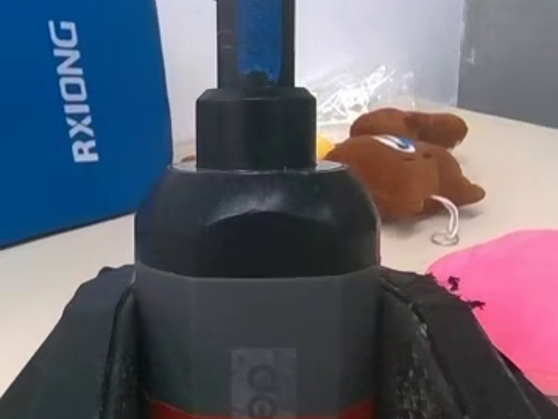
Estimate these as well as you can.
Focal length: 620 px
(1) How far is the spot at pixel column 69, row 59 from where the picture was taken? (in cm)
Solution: 40.9
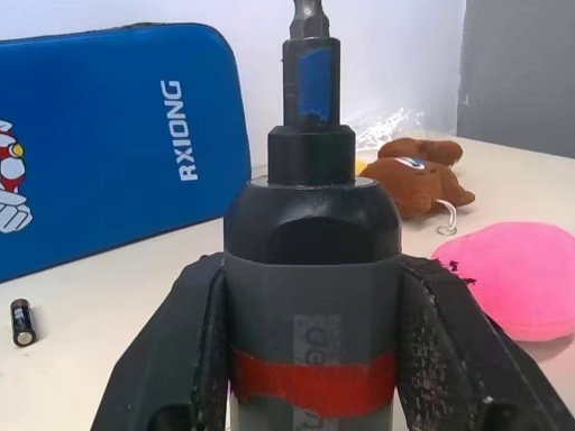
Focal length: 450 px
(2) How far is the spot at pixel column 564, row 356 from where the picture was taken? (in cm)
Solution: 25.4
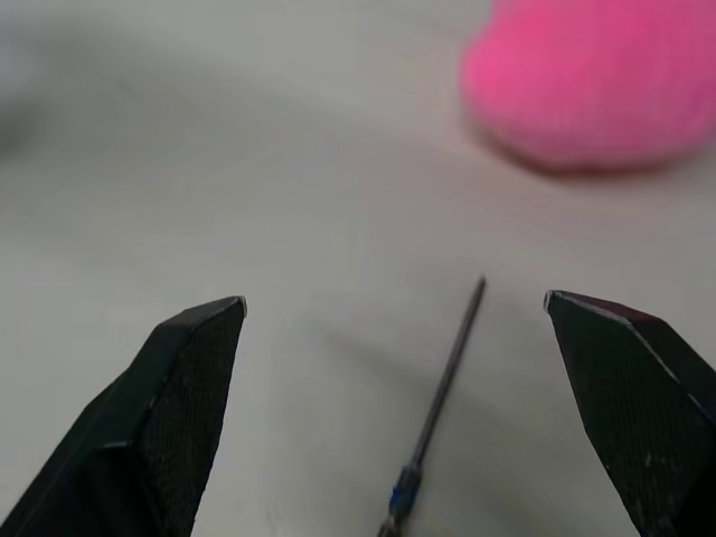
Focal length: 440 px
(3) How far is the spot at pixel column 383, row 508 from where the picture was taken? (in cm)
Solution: 13.3
